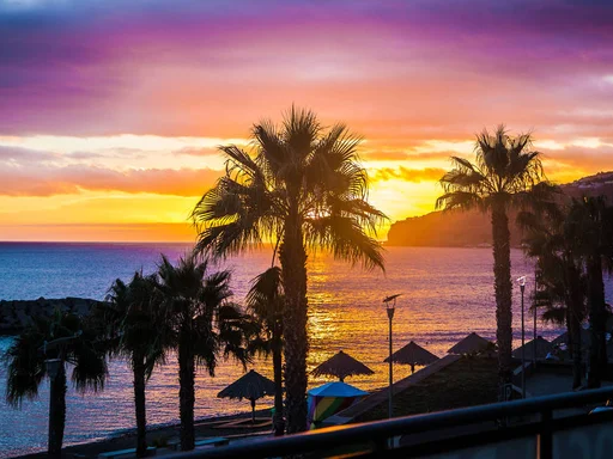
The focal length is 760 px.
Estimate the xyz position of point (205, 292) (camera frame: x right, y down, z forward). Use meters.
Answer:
(-3.05, 1.90, 23.07)

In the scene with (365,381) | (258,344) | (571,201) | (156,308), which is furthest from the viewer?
(365,381)

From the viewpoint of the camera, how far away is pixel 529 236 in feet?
128

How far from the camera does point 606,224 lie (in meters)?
36.4

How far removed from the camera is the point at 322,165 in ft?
54.4

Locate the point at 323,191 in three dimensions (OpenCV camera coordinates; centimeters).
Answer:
(39, -84, 1695)

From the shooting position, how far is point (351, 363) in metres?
41.4

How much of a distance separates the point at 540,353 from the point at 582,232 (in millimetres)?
16282

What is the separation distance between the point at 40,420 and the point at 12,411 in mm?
3598

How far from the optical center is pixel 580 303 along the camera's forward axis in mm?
37397

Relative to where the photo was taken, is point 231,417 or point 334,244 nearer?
point 334,244

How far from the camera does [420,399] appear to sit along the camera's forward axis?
2954cm

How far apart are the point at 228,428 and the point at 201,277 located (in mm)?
16730

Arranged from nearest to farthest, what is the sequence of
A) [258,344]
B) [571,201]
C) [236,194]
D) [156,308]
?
1. [236,194]
2. [156,308]
3. [258,344]
4. [571,201]

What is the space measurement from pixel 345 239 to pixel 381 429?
554 inches

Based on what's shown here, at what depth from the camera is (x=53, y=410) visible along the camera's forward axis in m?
24.8

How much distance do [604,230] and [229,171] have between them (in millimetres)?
24529

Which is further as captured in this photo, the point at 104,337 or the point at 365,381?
the point at 365,381

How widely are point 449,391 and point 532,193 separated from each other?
345 inches

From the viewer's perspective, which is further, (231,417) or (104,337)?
(231,417)

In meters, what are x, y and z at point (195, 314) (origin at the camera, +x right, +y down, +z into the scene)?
(-3.34, 2.59, 23.09)

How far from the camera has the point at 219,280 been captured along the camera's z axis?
23424mm

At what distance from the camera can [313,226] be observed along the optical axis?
17.4 m
